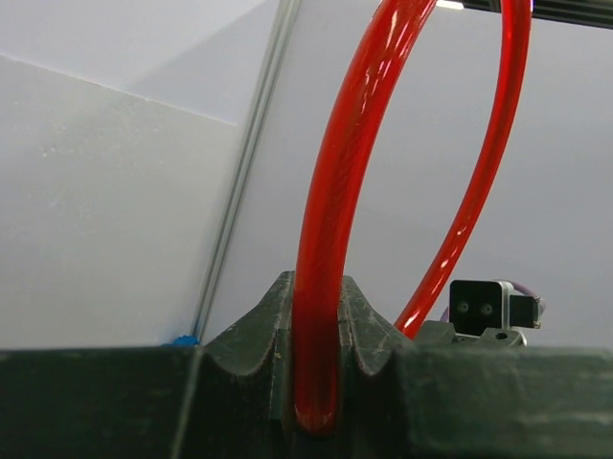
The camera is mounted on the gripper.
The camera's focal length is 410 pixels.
Estimate how far from the lens point column 219, row 229 is. Measure in centimeters. Roughly is fine. Say it as you would aloud.

One hundred four centimetres.

Estimate how far from the lens point column 386, row 130 is. Measure in centimeters. Roughly is fine. Say it as you would aloud.

Eighty-five centimetres.

Estimate how far from the lens point column 504, row 192 is. Measure in centimeters. Roughly is fine. Say it as you would aloud.

Seventy-five centimetres.

Estimate how far from the lens point column 17, row 245 is. Measure in centimeters. Roughly is fine. Say it as you would aloud.

Sixty-five centimetres.

Estimate how far from the lens point column 492, row 353 is. Measure in centimeters. Roughly is fine. Say it as you would aloud.

Three centimetres.

Estimate how far from the lens point column 601, row 190 is. Measure in centimeters. Roughly is fine. Say it as you would aloud.

Sixty-seven centimetres.

I'd like the distance from the camera to point column 246, row 47. Measure in centimeters. Roughly is fine. Say it as you would aloud.

Eighty-nine centimetres.

Judging from the image, how far is point column 246, row 47 from point column 492, row 353 in centimeters? Roughly is fine. Say it as you would aloud.

Ninety-six centimetres.

